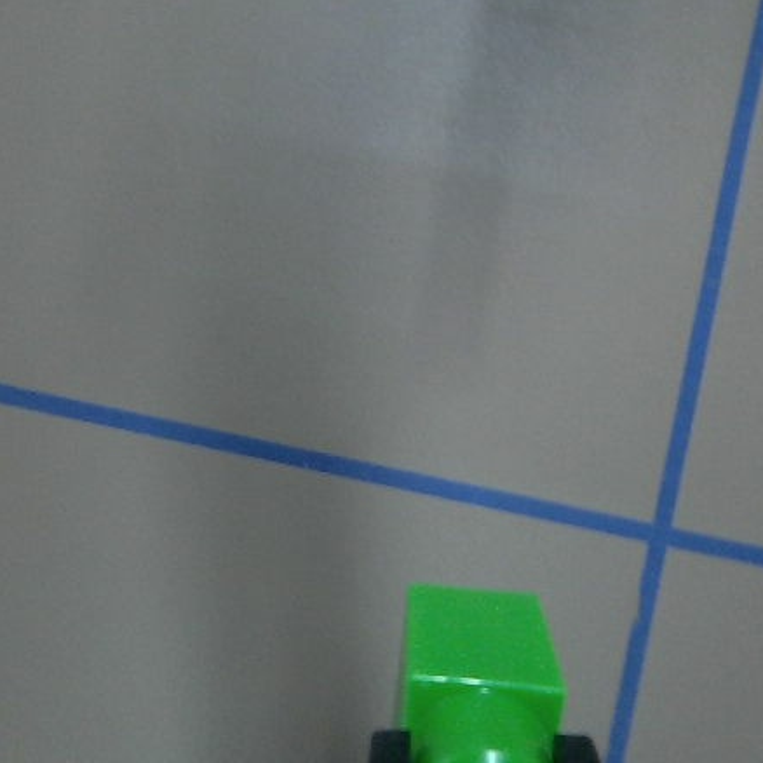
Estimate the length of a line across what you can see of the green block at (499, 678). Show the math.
True span: about 3.0 cm
Edge pixels: (405, 673), (564, 682)
Span in pixels = sqrt((564 - 405)^2 + (682 - 673)^2) = 159 px
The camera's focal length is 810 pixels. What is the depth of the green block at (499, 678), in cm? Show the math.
Distance from the camera = focal length * true span / span in pixels = 810 * 3.0 / 159 = 15.3 cm
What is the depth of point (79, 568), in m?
0.409
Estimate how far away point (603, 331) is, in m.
0.416
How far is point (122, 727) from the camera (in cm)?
40.8
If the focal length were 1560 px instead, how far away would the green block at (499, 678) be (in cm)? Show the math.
Distance from the camera = focal length * true span / span in pixels = 1560 * 3.0 / 159 = 29.4 cm
